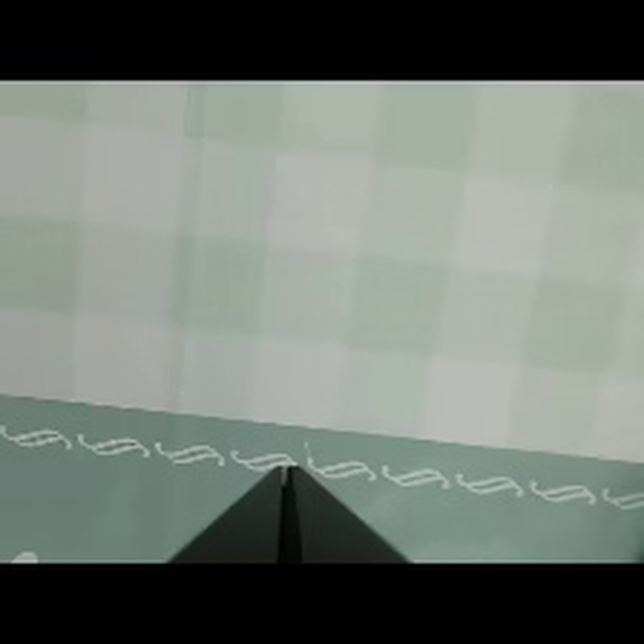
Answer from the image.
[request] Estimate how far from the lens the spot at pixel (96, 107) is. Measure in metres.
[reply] Roughly 0.27 metres from the viewpoint.
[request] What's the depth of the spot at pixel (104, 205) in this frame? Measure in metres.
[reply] The depth is 0.28 metres.
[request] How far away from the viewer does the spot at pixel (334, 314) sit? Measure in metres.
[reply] 0.30 metres.
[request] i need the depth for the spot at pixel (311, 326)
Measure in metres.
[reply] I'd say 0.30 metres.
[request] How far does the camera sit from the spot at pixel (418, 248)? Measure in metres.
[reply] 0.29 metres, roughly.
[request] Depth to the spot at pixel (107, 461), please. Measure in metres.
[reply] Its depth is about 0.31 metres.
